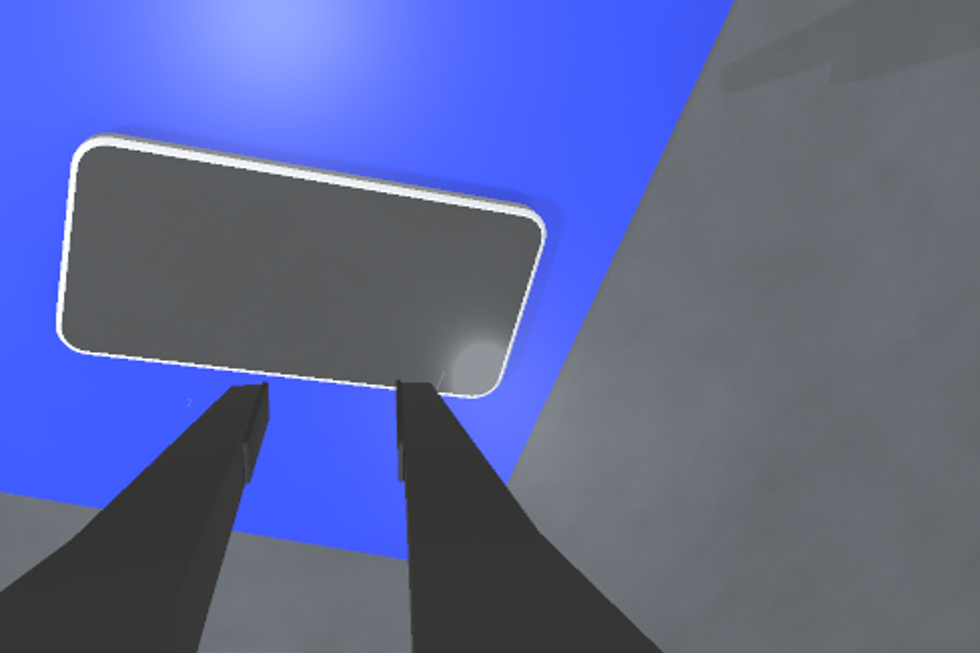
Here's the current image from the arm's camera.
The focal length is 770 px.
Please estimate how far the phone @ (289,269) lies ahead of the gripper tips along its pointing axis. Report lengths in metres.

It's 0.105 metres.

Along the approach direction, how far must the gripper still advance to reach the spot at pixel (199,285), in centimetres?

The spot at pixel (199,285): 10.2 centimetres.

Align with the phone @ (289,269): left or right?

My answer: left.

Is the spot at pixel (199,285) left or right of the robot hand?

Pretty sure it's left.

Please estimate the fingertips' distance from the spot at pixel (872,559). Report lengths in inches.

Something like 12.8 inches.

